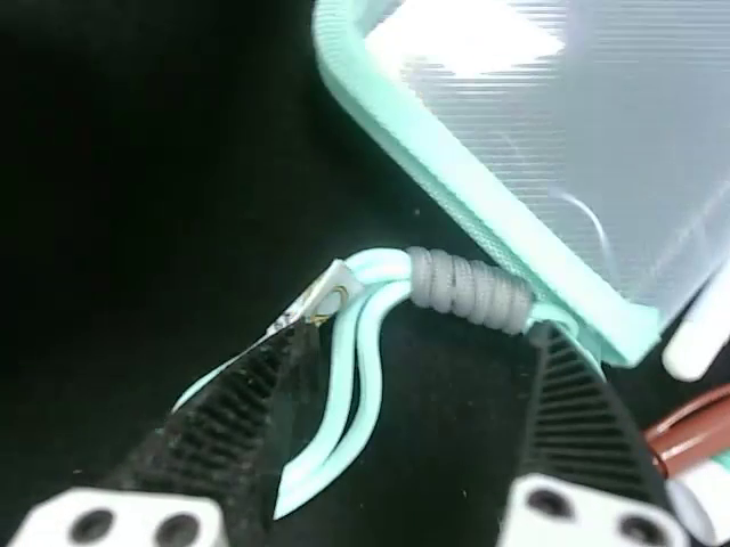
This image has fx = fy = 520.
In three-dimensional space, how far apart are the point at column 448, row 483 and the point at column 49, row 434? Around 0.113 metres.
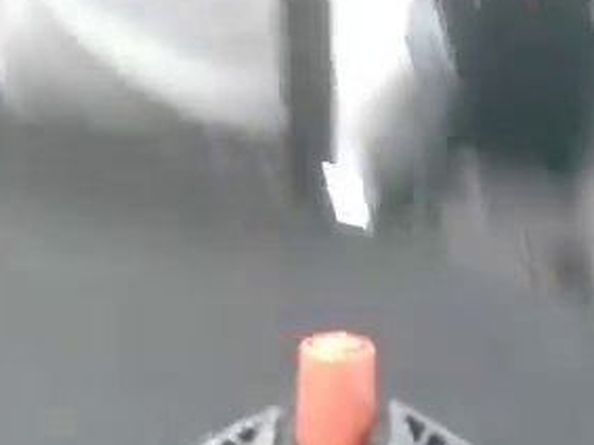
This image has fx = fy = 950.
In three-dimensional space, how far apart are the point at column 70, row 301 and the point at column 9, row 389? Around 0.059 metres.
